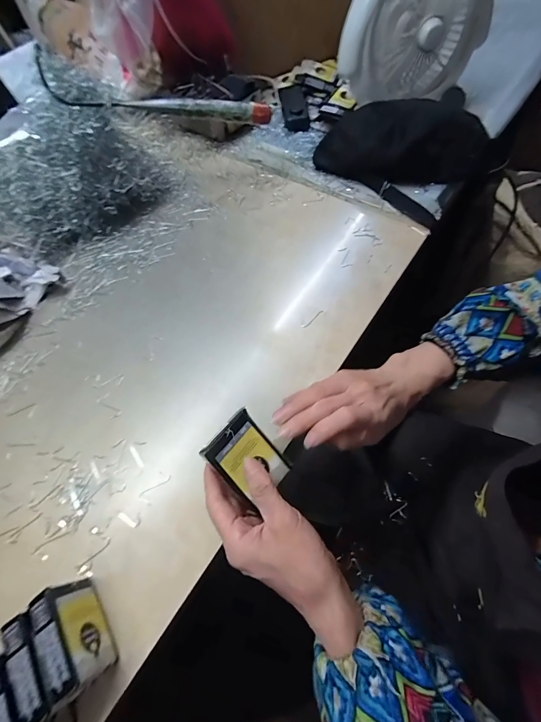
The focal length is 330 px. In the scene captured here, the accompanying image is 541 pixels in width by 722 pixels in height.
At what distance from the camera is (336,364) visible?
0.398 meters

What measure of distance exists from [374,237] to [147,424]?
0.401 metres

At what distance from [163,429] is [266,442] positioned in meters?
0.146

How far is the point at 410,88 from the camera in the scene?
0.577 metres

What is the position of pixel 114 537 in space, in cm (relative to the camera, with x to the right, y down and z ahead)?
(-15.6, 17.7, 35.5)

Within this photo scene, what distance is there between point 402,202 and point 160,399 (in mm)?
450

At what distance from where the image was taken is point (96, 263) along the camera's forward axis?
1.691 feet

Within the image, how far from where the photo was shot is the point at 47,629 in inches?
11.03

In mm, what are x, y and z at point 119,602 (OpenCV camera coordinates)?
(-140, 224, 332)

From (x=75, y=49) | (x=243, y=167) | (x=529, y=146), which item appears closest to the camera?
(x=243, y=167)

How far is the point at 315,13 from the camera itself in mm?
591

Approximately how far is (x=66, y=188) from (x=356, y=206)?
0.437 meters

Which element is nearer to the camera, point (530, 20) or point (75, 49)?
point (75, 49)

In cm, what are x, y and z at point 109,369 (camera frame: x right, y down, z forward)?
(-20.5, 0.8, 43.7)

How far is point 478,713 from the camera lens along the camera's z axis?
0.943 ft

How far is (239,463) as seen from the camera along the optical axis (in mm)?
293

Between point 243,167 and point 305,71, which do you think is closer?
point 243,167

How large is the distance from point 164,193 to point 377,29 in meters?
0.433

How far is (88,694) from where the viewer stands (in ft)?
1.022

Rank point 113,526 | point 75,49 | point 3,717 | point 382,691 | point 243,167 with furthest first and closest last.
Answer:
1. point 75,49
2. point 243,167
3. point 113,526
4. point 3,717
5. point 382,691

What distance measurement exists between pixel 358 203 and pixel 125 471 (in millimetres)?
494

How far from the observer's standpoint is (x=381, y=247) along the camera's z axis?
45.9 centimetres

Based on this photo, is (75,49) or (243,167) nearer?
(243,167)
